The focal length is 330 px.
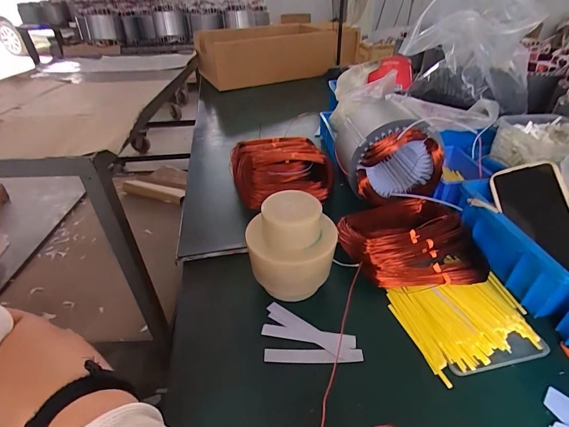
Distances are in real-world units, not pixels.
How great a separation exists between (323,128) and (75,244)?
1219mm

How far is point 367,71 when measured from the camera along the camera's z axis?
0.803 metres

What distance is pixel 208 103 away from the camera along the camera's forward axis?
1.353 metres

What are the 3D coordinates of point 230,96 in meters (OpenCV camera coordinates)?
(-0.206, -0.449, 1.258)

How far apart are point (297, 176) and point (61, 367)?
0.479 metres

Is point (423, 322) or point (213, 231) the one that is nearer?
point (423, 322)

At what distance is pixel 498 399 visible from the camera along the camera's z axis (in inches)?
13.03

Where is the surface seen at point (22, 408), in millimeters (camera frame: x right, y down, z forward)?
(-191, 142, 239)

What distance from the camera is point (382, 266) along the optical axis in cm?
44.0

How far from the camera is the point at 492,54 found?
2.176 feet

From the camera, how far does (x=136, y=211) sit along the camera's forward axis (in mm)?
1585

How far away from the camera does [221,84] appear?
1.505 metres

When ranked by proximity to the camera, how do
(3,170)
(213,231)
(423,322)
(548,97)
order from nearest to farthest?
(423,322) < (213,231) < (3,170) < (548,97)

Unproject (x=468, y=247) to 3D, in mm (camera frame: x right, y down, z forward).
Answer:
(252, 46, 449)

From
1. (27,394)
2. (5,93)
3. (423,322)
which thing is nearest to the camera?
(27,394)

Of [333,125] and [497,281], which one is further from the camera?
[333,125]

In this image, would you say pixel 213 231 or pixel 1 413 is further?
pixel 213 231

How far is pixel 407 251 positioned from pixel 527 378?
182 millimetres

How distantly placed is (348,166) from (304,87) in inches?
32.48

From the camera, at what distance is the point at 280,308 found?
0.424 m

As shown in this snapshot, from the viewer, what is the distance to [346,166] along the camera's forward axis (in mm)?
541

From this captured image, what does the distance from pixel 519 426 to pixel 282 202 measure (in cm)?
32.3

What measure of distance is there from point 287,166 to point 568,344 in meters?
0.487
